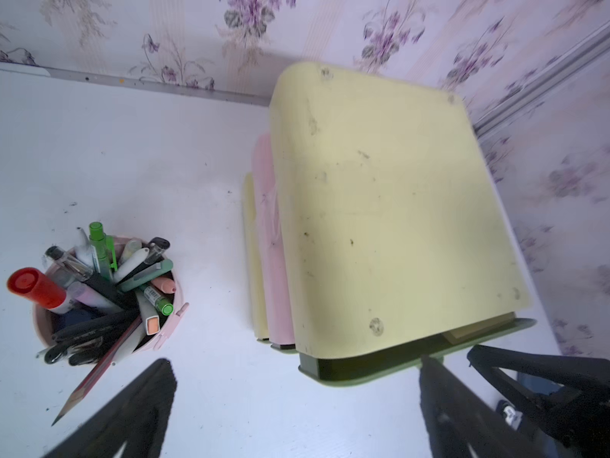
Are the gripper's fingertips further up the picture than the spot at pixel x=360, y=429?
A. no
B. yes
B
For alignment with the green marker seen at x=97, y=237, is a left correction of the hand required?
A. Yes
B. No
A
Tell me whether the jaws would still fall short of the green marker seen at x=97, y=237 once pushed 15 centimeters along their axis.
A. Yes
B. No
B
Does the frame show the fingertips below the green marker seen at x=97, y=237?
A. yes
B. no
A
